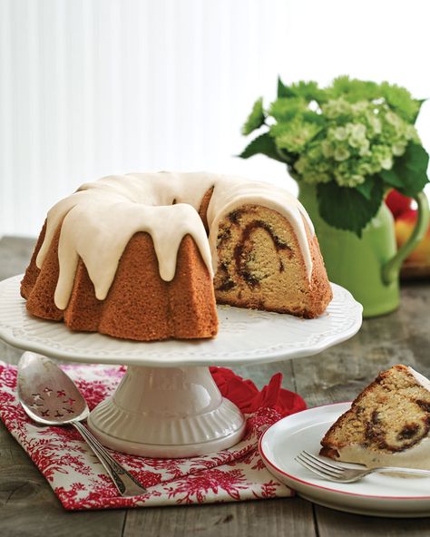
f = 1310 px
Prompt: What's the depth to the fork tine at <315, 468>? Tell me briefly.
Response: Measured from the camera, the fork tine at <315, 468> is 94.5 centimetres away.

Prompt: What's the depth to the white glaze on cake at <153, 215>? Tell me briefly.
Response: Measured from the camera, the white glaze on cake at <153, 215> is 99.7 centimetres away.

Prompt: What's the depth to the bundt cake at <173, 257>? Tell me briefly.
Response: Measured from the camera, the bundt cake at <173, 257> is 98.6 centimetres away.

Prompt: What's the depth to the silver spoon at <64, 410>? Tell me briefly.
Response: Measured from the camera, the silver spoon at <64, 410> is 109.4 centimetres away.

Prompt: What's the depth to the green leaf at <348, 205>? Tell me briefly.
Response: Measured from the camera, the green leaf at <348, 205> is 141.6 centimetres away.

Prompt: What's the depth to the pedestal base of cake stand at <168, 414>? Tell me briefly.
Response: Measured from the camera, the pedestal base of cake stand at <168, 414> is 104.7 centimetres away.

